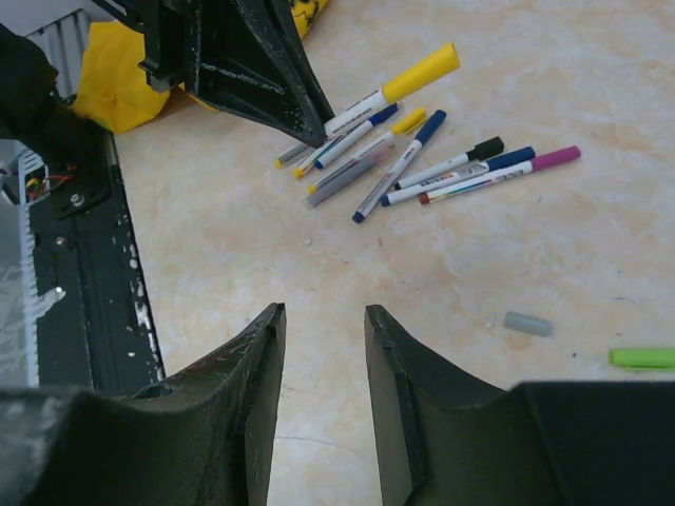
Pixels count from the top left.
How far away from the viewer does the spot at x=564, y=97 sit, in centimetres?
Approx. 38.9 centimetres.

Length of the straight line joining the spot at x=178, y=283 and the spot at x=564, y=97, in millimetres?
Approx. 411 millimetres.

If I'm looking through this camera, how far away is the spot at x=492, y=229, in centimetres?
Approx. 35.1 centimetres.

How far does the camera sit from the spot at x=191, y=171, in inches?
Approx. 18.1 inches.

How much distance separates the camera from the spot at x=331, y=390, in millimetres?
Approx. 326 millimetres.

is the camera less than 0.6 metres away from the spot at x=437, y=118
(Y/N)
Y.

